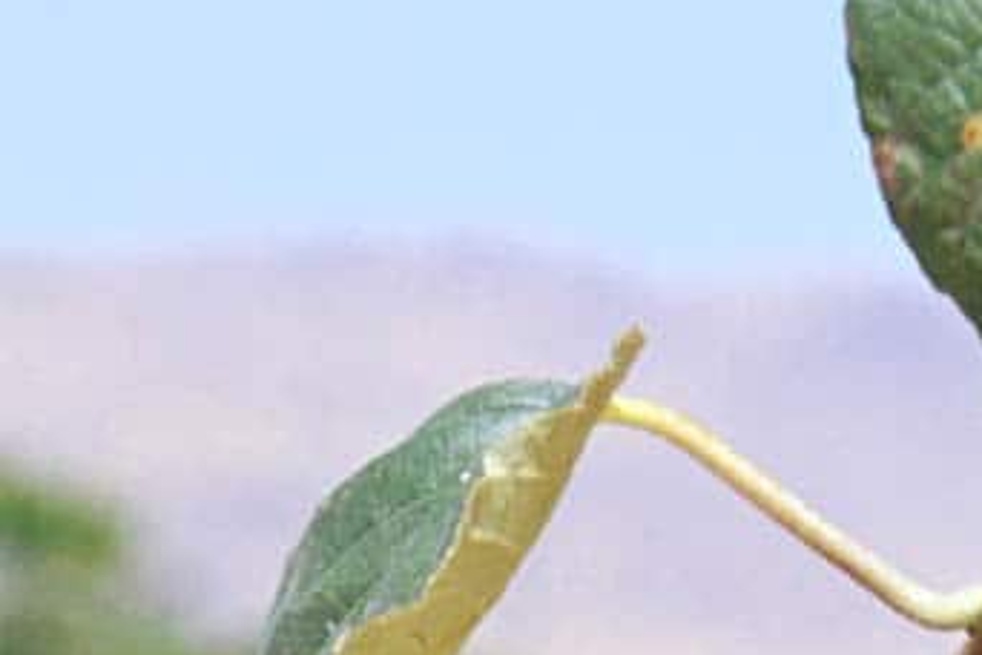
the pale yellow stem at (802, 518) z distance from camera:
755 mm
